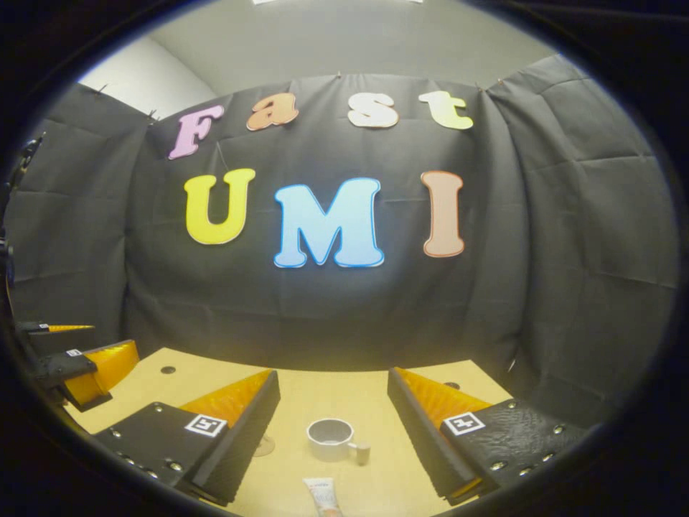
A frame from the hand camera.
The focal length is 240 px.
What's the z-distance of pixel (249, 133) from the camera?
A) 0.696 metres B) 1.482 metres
A
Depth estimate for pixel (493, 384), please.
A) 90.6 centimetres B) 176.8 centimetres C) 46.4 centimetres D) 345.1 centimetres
C
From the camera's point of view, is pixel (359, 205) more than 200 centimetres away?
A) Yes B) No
B
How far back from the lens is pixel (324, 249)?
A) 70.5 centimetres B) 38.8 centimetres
A
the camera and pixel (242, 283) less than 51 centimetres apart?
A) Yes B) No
B
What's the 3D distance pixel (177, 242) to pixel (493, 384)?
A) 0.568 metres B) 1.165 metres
B
